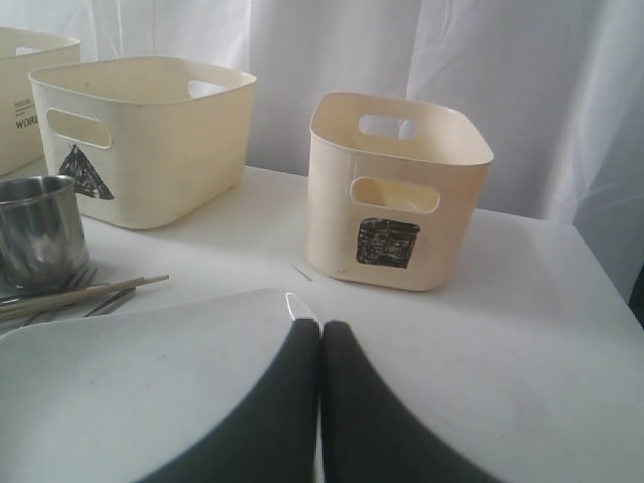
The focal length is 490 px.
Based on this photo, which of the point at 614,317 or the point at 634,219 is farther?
the point at 634,219

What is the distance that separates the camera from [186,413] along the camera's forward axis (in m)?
0.343

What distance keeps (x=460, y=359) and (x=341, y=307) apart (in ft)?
0.380

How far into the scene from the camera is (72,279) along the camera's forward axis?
46.5 cm

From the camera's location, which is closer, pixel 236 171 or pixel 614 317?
pixel 614 317

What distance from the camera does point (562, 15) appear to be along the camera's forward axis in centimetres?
65.6

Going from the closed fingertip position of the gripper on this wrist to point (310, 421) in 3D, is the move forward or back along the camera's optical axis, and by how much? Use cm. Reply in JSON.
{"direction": "back", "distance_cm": 4.3}

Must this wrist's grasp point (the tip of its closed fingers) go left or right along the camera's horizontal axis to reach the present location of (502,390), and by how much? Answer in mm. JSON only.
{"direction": "right", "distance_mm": 144}

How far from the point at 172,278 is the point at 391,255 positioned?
8.52 inches

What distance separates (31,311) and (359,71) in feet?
1.718

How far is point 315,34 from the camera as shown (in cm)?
72.1

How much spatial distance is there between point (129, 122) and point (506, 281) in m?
0.427

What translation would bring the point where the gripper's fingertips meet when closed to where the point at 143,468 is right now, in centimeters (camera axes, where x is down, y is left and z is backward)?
(11.8, 10.7, -18.4)

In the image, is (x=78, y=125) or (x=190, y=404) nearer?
(x=190, y=404)

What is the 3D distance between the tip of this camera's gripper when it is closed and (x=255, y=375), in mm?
278

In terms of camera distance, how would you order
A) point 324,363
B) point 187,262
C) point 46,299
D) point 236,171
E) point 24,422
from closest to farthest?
point 324,363, point 24,422, point 46,299, point 187,262, point 236,171

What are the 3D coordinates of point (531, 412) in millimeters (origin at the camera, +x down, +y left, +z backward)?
(144, -160, -379)

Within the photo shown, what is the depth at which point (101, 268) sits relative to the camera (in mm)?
491

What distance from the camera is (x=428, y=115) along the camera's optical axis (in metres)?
0.653

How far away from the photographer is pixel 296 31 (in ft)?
2.380

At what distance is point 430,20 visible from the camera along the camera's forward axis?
0.682m

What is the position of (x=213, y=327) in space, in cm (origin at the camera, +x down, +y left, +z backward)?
(9.0, 9.1, -42.5)

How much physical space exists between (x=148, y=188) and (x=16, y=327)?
188mm

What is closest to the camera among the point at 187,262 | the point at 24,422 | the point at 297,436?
the point at 297,436

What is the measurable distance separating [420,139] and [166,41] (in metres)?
0.425

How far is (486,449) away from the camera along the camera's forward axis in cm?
34.4

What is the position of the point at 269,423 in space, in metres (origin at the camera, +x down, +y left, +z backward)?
(0.029, 0.008, -0.073)
